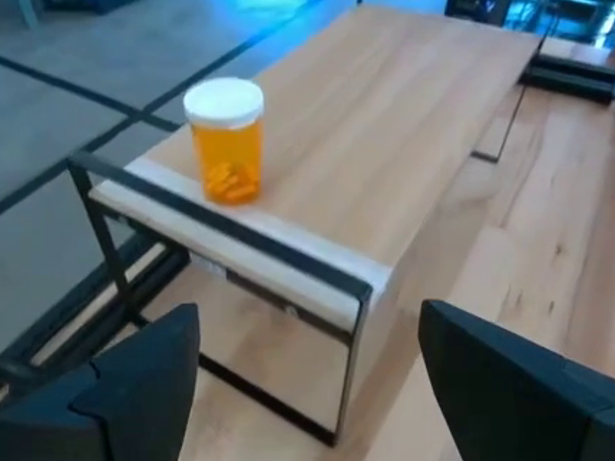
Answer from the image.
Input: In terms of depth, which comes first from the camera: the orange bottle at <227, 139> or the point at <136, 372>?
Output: It looks like the point at <136, 372> is nearer.
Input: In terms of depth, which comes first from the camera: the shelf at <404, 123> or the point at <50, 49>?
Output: It looks like the shelf at <404, 123> is nearer.
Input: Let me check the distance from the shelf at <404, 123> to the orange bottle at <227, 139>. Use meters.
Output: Around 0.168 m.
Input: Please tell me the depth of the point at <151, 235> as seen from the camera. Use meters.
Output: Roughly 0.289 m.
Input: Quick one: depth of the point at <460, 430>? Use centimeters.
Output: 8.9 cm.
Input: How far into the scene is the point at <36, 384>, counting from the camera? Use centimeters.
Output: About 32.5 cm from the camera.
